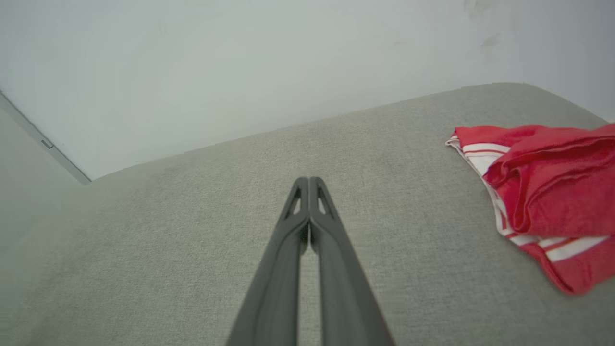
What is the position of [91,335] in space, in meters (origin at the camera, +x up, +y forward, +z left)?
(-0.182, 0.237, 0.233)

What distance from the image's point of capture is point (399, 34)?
0.54m

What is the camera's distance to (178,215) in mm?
340

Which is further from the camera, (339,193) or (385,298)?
(339,193)

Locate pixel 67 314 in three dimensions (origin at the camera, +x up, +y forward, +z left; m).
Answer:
(-0.179, 0.265, 0.290)

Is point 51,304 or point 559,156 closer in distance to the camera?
point 559,156

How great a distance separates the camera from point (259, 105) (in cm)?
66.6

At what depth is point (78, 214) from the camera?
458 millimetres

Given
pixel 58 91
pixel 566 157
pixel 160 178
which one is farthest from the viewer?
pixel 58 91

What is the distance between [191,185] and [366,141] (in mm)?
299

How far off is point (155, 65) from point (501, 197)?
77.8cm

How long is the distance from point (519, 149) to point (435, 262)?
131mm

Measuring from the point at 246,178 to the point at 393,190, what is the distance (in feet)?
0.71

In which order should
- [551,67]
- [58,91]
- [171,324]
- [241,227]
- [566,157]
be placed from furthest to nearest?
[58,91], [551,67], [241,227], [171,324], [566,157]

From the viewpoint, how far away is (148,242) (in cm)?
31.2

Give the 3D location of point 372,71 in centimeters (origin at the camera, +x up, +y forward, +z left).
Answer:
(24.6, 59.1, -17.0)

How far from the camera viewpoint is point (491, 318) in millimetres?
158

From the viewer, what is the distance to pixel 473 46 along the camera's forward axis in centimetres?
53.7

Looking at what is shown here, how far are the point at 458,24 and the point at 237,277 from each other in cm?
66.4

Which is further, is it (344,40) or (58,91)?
(58,91)

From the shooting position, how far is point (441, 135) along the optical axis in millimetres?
317

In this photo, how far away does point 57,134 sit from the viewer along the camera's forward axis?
0.79 meters

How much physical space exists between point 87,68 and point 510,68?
44.70 inches
